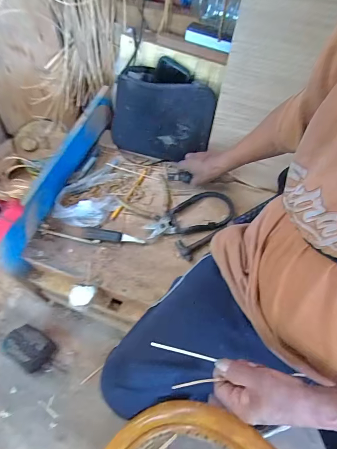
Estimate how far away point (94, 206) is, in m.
0.67
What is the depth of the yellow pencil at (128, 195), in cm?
70.4
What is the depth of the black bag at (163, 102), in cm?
69.1
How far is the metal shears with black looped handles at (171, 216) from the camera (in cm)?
67.7
